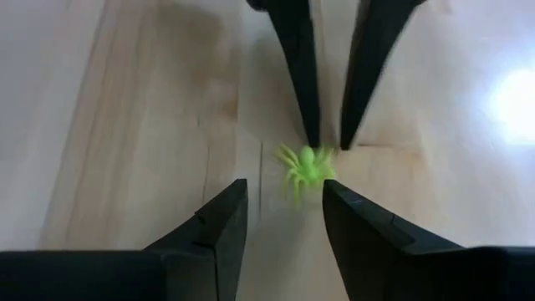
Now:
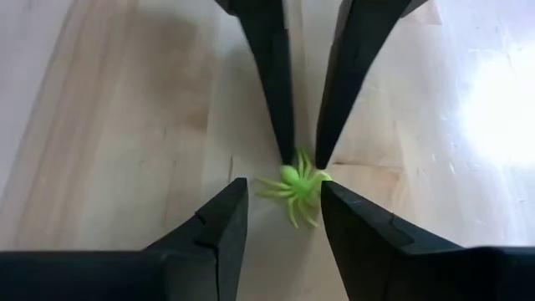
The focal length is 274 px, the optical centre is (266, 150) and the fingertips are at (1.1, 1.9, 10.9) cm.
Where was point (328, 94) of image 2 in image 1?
[351, 80]
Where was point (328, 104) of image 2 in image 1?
[351, 90]
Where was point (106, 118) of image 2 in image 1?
[144, 110]
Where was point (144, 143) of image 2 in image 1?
[180, 133]
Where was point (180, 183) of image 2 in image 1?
[215, 172]
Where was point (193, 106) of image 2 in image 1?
[223, 97]
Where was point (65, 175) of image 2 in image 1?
[112, 165]
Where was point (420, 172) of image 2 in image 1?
[438, 152]
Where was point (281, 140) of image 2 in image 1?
[307, 125]
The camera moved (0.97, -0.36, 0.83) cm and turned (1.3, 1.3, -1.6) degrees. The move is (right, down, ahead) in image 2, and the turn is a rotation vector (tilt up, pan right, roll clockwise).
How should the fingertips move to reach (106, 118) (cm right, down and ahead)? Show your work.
In image 1: (144, 110)
Lens distortion: small
Without the rotation = (144, 110) rotated by (-1.3, -1.3, 1.6) degrees = (138, 112)
Parallax in x = 138 − 106 = 32 px
Pixels from centre = 138 − 266 = -128 px
Depth = (focal length × move right − pixels from centre × move ahead) ÷ parallax = (274 × 0.97 − (-128) × 0.83) ÷ 32 = (265.78 − (-106.24)) ÷ 32 = 372.02 ÷ 32 = 11.6 cm
Right of the camera = (x − centre x) × depth ÷ focal length = (106 − 266) × 11.6 ÷ 274 = -6.8 cm
Down from the camera = (y − centre y) × depth ÷ focal length = (118 − 150) × 11.6 ÷ 274 = -1.4 cm
Offset = (right, down, depth) − fingertips = (-6.8, -1.4, 11.6) − (1.1, 1.9, 10.9) = (-7.9, -3.3, 0.7) cm
Between the fingers? no
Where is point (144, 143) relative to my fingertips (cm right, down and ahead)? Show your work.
In image 1: (180, 133)
Lens distortion: small
Without the rotation = (180, 133) rotated by (-1.3, -1.3, 1.6) degrees = (174, 137)
Parallax in x = 174 − 144 = 30 px
Pixels from centre = 174 − 266 = -92 px
Depth = (focal length × move right − pixels from centre × move ahead) ÷ parallax = (274 × 0.97 − (-92) × 0.83) ÷ 30 = (265.78 − (-76.36)) ÷ 30 = 342.14 ÷ 30 = 11.4 cm
Right of the camera = (x − centre x) × depth ÷ focal length = (144 − 266) × 11.4 ÷ 274 = -5.1 cm
Down from the camera = (y − centre y) × depth ÷ focal length = (143 − 150) × 11.4 ÷ 274 = -0.3 cm
Offset = (right, down, depth) − fingertips = (-5.1, -0.3, 11.4) − (1.1, 1.9, 10.9) = (-6.2, -2.2, 0.5) cm
Between the fingers? no
